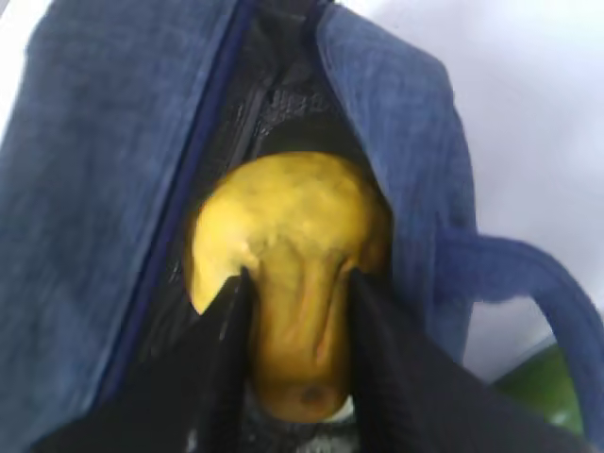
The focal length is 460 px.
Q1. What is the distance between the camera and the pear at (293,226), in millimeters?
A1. 110 mm.

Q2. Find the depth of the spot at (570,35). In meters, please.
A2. 0.247 m.

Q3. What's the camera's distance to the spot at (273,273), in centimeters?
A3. 10.5 cm.

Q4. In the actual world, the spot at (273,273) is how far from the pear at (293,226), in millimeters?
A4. 12 mm.

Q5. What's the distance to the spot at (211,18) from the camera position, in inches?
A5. 5.2 in.

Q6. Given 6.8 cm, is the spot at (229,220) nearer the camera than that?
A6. No.

